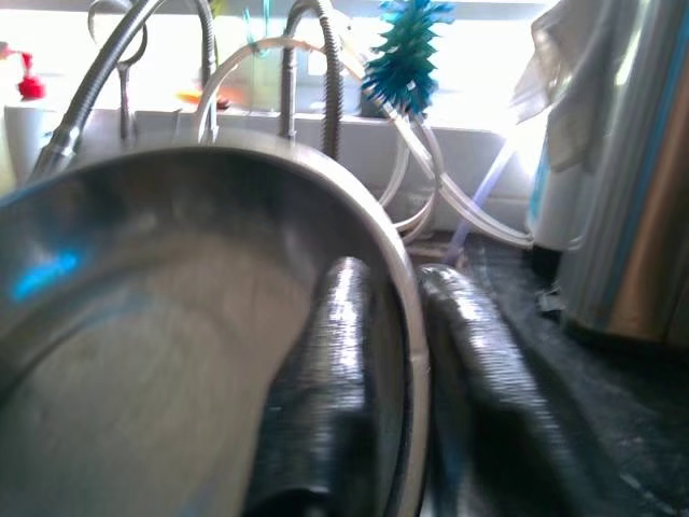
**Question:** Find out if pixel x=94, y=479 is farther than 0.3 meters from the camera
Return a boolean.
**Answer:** False

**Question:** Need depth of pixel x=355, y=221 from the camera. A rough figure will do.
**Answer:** 0.12 meters

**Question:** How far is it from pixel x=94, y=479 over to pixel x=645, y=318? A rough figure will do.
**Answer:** 0.30 meters

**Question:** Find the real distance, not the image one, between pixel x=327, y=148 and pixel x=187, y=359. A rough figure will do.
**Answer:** 0.21 meters

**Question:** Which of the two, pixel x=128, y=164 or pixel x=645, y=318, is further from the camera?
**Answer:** Pixel x=645, y=318

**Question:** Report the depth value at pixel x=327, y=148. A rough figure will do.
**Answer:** 0.32 meters

